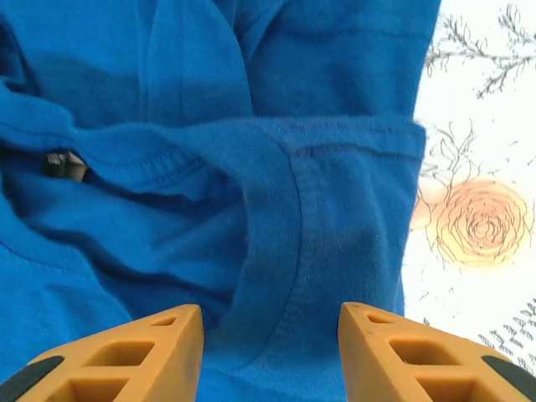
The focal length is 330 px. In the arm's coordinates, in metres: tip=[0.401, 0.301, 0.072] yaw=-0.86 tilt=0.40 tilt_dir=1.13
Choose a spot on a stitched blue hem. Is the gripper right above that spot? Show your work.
Stitched blue hem: at (276, 277)
Spot straight below the gripper: (272, 317)
Error right in the image ≈ 0.001 m
Error up in the image ≈ 0.012 m
Image right, in the arm's axes = (cos(yaw), sin(yaw)) = (cos(-0.86), sin(-0.86)) = (0.652, -0.758)
Image up, in the arm's axes = (-sin(yaw), cos(yaw)) = (0.758, 0.652)
Move = error right · image right + error up · image up = 0.001 · (0.652, -0.758) + 0.012 · (0.758, 0.652) = (0.010, 0.007) m
Target = tip + move = (0.401, 0.301) + (0.010, 0.007) = (0.411, 0.308) m
Distance to move = √(0.010² + 0.007²) = 0.012 m
Lined up (within 0.02 m)? 0.012 < 0.02, so yes
